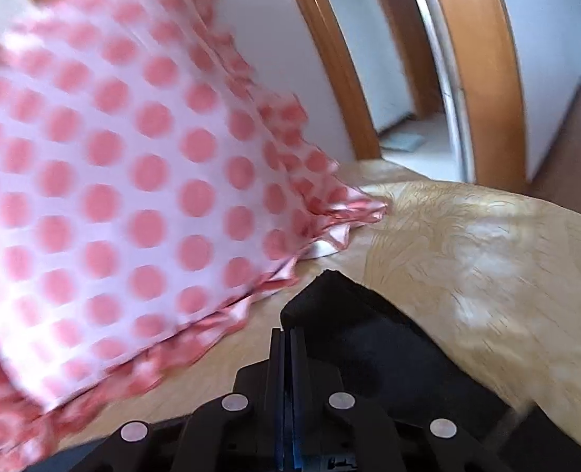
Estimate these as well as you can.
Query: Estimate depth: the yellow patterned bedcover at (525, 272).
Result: 19.4 centimetres.
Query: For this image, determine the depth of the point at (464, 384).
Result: 15.0 centimetres.
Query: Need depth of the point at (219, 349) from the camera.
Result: 24.9 centimetres.
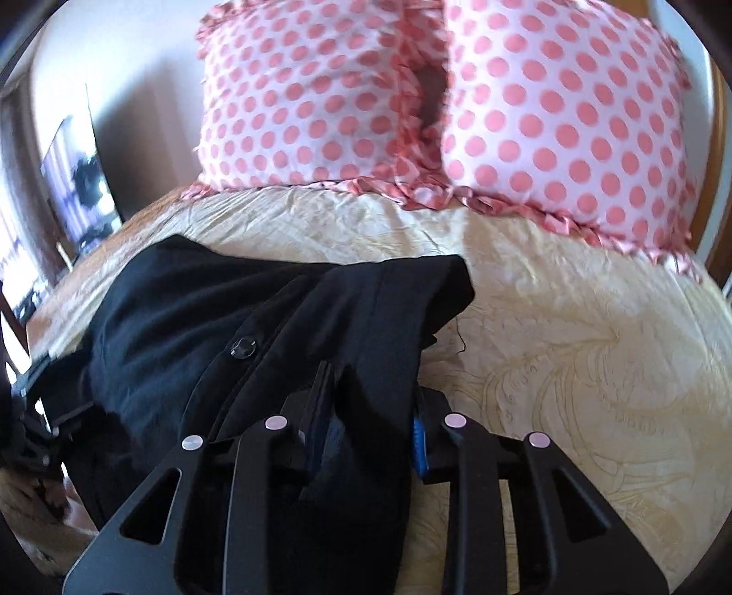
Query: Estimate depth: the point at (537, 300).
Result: 20.4 centimetres.
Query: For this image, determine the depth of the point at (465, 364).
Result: 16.9 centimetres.
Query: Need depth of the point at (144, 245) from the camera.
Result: 36.9 centimetres.
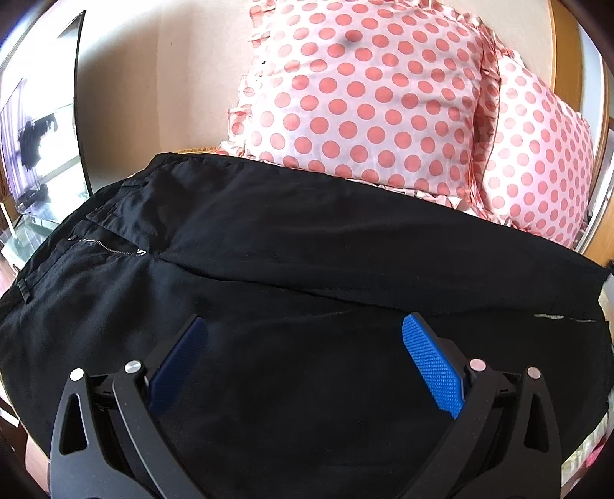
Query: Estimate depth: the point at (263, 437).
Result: 9.5 centimetres.
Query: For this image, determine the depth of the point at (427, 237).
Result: 24.8 centimetres.
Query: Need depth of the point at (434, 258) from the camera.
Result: 21.8 centimetres.
